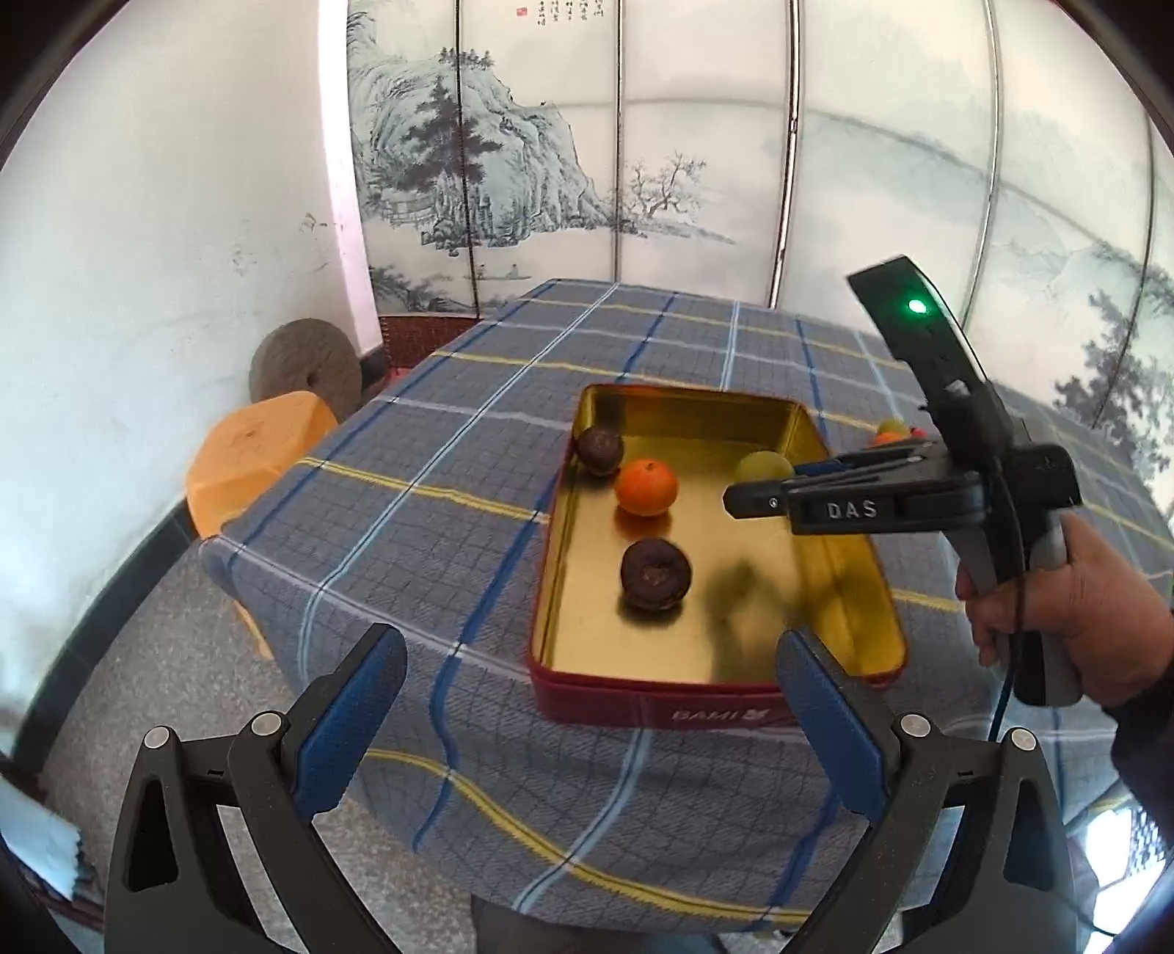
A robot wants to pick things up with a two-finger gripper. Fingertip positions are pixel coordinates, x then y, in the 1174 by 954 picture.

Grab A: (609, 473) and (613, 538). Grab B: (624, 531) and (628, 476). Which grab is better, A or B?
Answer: B

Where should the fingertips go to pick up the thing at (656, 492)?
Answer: [[592, 496], [696, 509]]

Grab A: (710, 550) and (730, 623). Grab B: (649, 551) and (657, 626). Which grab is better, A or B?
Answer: B

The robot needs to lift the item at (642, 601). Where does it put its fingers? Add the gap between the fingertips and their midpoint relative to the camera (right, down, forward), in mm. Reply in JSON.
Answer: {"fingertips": [[597, 609], [705, 567]], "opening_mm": 71, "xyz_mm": [37, 51, 249]}

